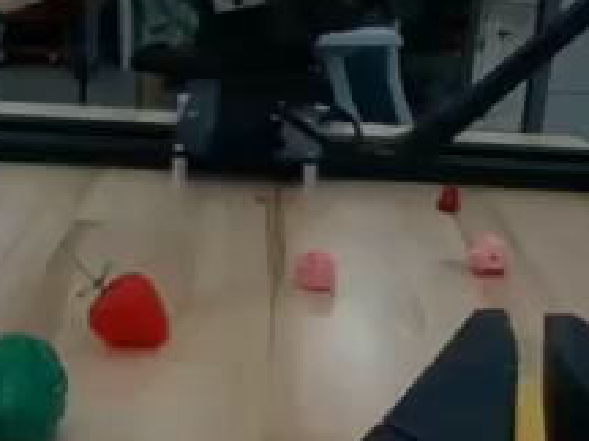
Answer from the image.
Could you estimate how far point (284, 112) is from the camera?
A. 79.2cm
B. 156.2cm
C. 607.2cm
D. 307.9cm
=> A.
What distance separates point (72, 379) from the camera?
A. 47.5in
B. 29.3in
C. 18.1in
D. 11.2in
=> C.
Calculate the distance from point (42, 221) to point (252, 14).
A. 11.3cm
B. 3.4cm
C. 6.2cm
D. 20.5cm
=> D.
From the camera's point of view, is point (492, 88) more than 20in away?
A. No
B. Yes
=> B.
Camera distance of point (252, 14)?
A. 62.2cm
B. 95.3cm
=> A.
